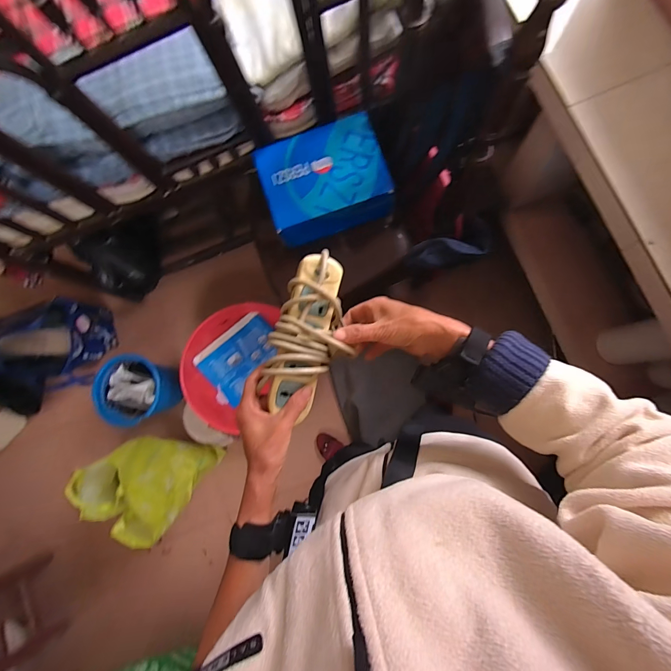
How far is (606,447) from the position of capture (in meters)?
0.29

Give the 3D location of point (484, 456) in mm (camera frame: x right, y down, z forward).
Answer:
(186, 150, 423)

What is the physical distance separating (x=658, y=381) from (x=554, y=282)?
0.36m

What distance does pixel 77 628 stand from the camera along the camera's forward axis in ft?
4.03

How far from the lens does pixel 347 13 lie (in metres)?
0.74

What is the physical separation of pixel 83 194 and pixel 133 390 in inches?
23.80

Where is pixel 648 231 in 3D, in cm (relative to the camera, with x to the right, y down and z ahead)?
(54.2, -18.0, 58.2)

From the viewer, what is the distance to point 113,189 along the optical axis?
0.88 m

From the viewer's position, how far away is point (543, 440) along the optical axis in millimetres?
335

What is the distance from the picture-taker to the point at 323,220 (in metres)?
0.89

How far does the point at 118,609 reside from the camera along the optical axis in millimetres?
1307

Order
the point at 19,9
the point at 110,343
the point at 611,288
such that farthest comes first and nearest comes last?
the point at 110,343 > the point at 611,288 > the point at 19,9

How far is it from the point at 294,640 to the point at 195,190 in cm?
150.2

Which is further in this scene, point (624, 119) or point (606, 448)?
point (624, 119)

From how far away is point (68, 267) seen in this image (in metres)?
1.11

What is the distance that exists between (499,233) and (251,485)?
1.16 meters

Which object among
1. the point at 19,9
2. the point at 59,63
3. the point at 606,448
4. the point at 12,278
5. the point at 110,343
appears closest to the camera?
the point at 606,448

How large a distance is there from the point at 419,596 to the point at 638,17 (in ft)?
3.17

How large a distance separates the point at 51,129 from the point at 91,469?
0.85 metres

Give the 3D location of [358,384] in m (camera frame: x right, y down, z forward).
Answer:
(0.081, 0.170, 1.211)

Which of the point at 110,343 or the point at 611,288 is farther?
the point at 110,343

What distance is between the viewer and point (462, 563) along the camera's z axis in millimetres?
213

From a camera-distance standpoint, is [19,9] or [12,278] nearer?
[19,9]
